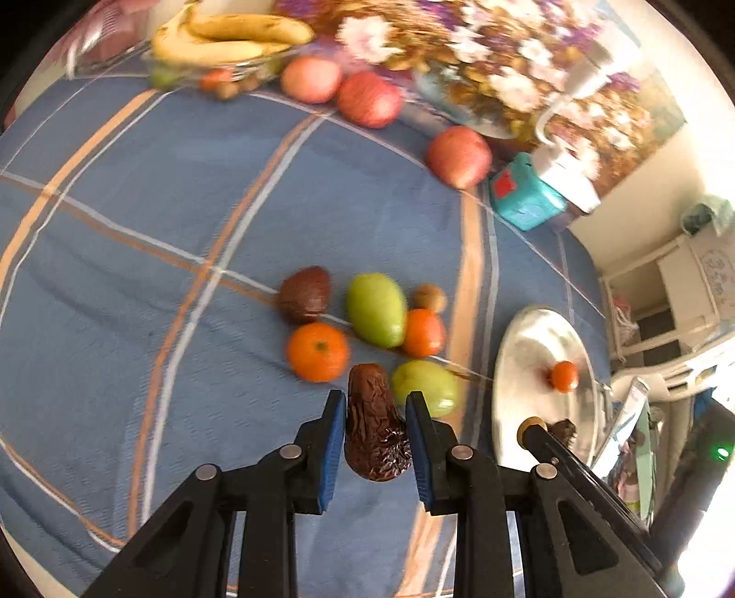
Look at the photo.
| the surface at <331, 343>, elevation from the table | 2.4 centimetres |
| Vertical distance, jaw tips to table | 5.8 centimetres |
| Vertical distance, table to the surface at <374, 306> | 2.7 centimetres |
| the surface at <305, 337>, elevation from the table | 2.1 centimetres |
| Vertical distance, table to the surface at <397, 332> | 2.3 centimetres |
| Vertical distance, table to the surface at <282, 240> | 0.0 centimetres |
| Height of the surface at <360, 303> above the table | 2.2 centimetres |
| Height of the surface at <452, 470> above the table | 11.7 centimetres |
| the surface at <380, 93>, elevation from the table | 4.7 centimetres |
